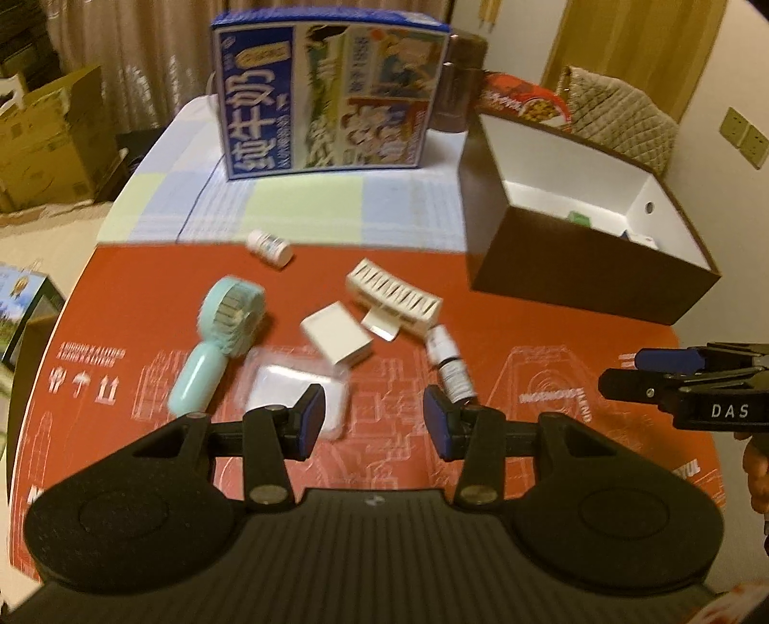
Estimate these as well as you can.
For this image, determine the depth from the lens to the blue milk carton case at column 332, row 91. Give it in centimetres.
37.5 centimetres
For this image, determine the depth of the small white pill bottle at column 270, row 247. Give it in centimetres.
35.4 centimetres
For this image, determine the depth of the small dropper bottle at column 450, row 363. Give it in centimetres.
30.0 centimetres
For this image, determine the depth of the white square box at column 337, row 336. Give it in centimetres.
29.8 centimetres
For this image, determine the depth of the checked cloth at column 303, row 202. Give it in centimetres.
43.3 centimetres
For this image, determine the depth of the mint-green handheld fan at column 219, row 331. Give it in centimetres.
26.2 centimetres
